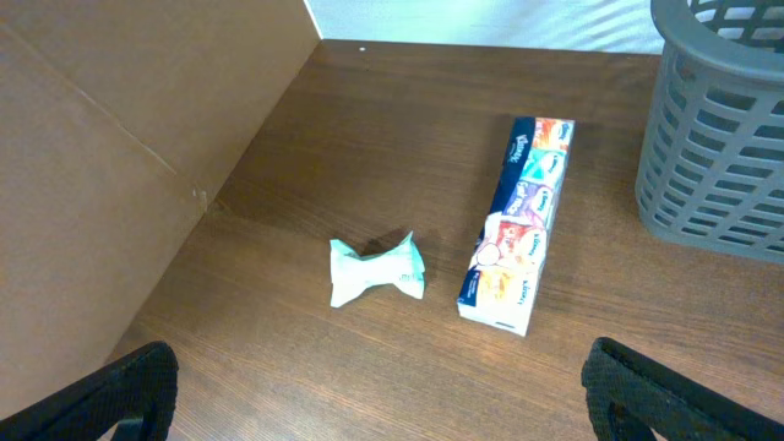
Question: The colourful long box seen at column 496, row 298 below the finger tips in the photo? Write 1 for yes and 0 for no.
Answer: 0.

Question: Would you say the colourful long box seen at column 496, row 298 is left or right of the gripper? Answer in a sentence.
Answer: Horizontally, the colourful long box seen at column 496, row 298 is offset from the gripper to the right.

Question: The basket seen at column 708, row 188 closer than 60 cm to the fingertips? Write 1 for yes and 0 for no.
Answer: 1

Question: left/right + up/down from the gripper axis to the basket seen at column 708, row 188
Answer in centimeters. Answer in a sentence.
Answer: Aligning the claw with the basket seen at column 708, row 188 in the end effector's frame takes 25.8 cm to the right and 4.5 cm down.

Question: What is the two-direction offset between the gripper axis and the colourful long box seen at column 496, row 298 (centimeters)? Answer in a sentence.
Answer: In the tool frame, pointing the fingers straight at the colourful long box seen at column 496, row 298 calls for a shift of 10.6 cm to the right and 17.6 cm down.

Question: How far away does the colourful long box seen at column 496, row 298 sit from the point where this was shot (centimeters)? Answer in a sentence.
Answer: From where the picture was taken, the colourful long box seen at column 496, row 298 is about 40.6 cm away.

